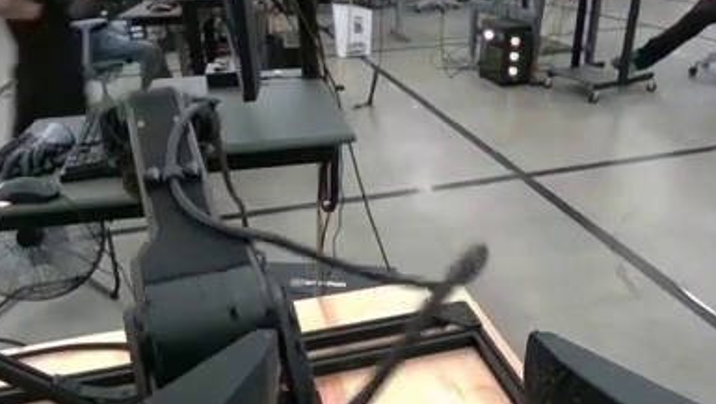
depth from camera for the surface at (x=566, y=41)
564.0 centimetres or so.
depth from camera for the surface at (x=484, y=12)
560.8 centimetres or so.
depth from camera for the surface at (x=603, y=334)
226.0 centimetres or so.
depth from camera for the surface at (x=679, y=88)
511.3 centimetres or so.
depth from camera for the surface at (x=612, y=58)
536.6 centimetres or so.
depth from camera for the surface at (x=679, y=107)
466.1 centimetres or so.
